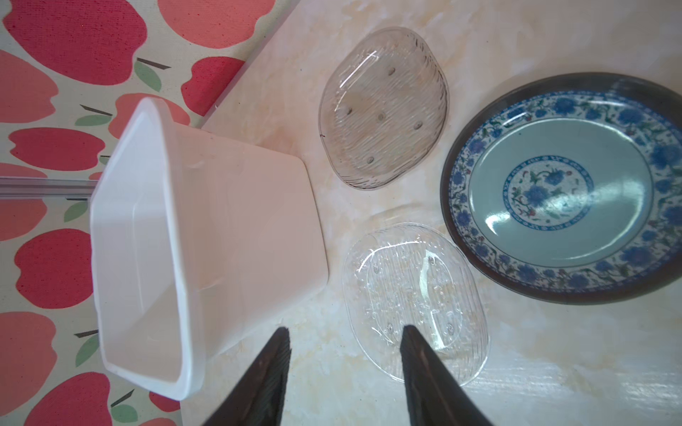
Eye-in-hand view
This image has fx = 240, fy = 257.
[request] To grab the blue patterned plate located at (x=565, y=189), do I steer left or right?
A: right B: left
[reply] A
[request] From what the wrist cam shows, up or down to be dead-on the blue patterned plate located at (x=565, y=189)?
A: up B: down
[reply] A
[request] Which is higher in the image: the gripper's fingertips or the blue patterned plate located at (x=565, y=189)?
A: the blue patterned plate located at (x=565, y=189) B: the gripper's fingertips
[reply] A
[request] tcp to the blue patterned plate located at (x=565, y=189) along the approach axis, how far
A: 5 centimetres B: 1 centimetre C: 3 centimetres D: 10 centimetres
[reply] D
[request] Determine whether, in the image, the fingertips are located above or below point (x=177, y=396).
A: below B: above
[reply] B
